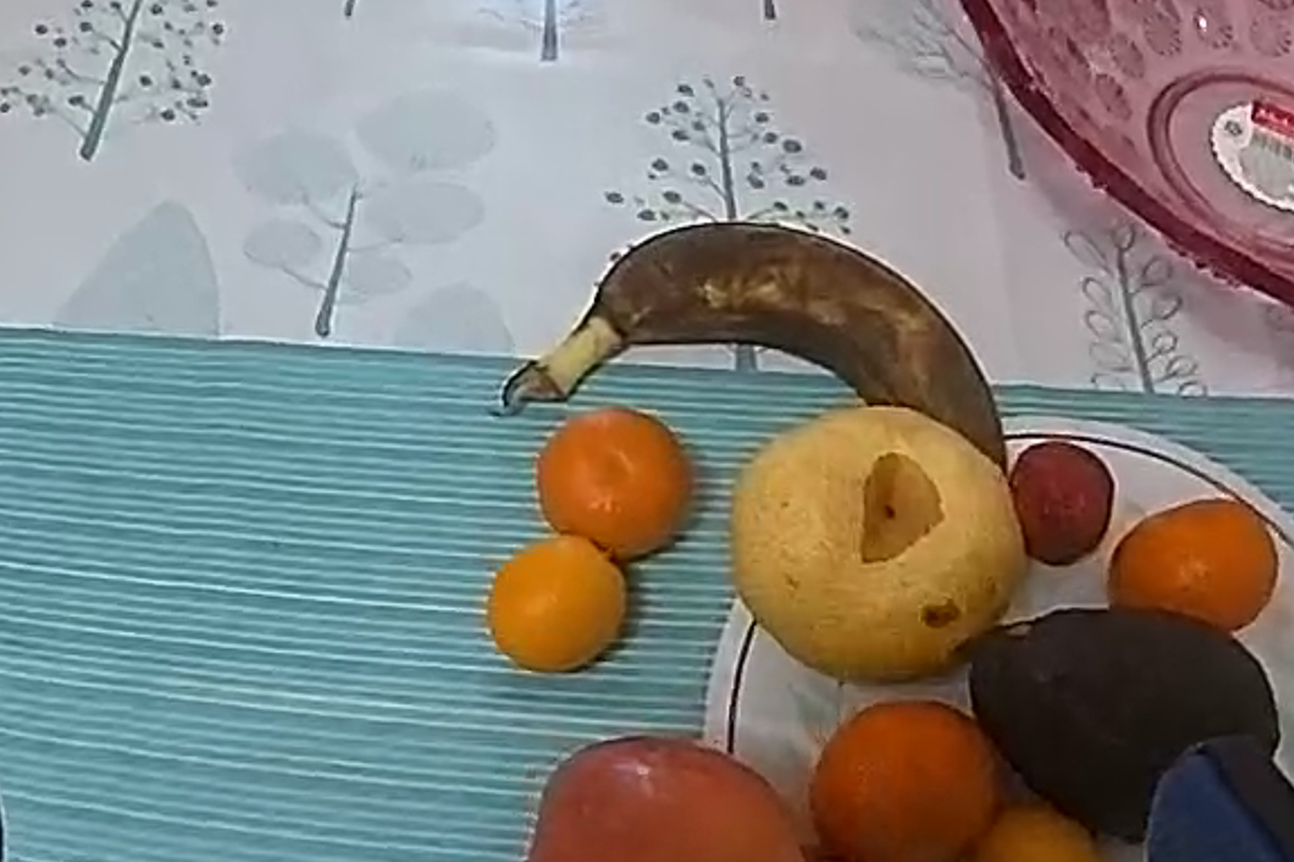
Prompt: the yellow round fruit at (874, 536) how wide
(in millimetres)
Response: I'd say 71 mm.

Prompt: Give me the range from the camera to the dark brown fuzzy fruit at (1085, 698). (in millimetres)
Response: It's roughly 295 mm from the lens.

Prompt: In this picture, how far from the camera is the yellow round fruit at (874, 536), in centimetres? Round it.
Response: About 32 cm.

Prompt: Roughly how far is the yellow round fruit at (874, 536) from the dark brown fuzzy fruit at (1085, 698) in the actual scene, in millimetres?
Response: Straight line: 64 mm.

